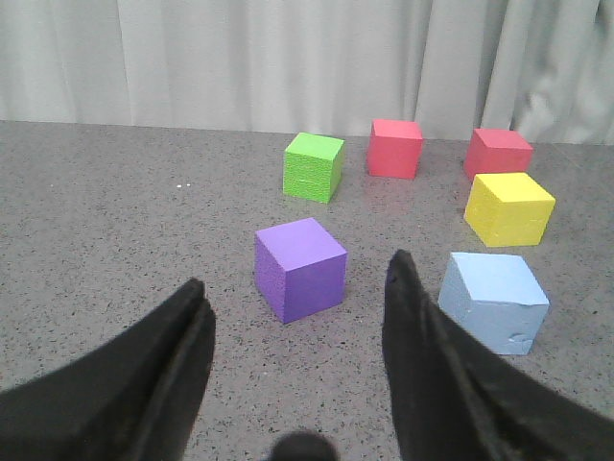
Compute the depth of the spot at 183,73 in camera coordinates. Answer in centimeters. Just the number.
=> 70.0
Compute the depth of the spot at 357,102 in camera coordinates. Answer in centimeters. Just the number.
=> 73.2
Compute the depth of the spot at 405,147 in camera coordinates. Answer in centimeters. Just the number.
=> 61.7
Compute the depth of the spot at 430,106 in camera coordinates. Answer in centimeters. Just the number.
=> 73.2
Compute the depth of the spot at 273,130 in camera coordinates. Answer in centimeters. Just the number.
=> 75.2
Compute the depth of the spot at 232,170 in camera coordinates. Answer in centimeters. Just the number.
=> 63.3
